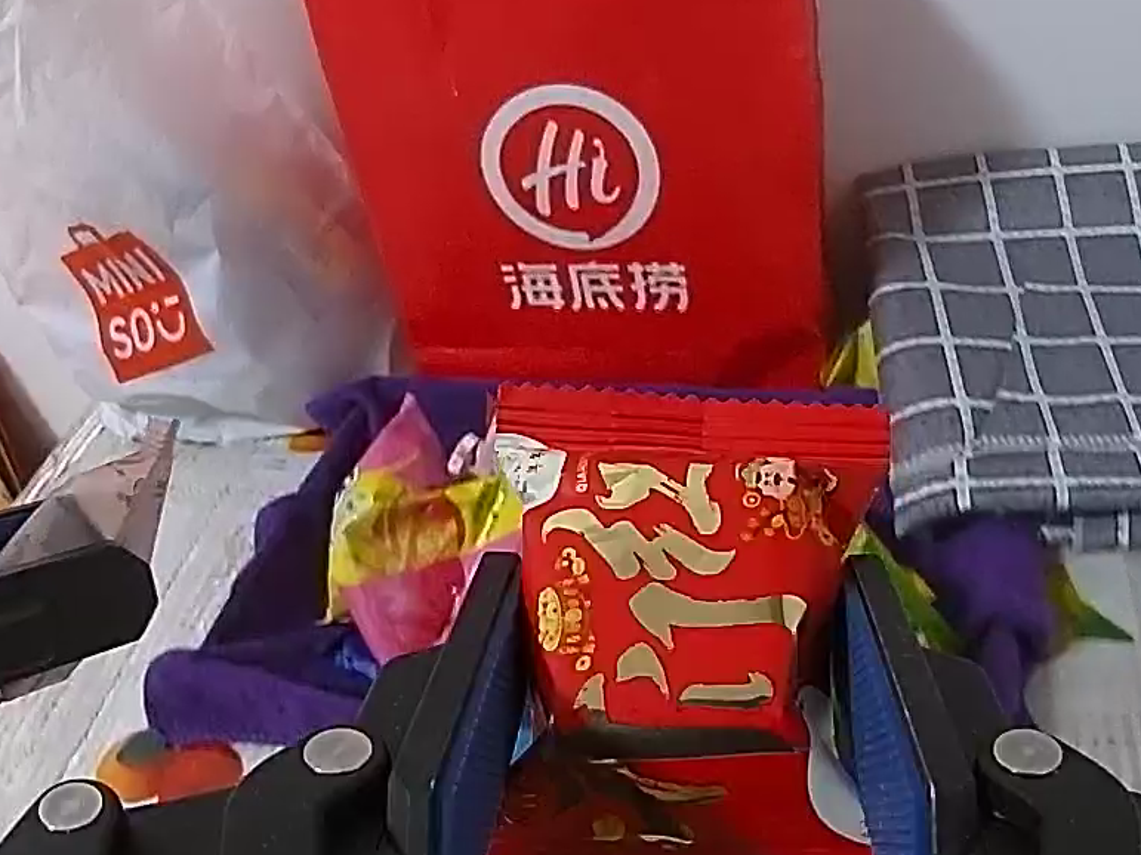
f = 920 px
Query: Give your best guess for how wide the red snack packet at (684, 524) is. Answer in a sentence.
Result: The red snack packet at (684, 524) is roughly 3.9 cm across.
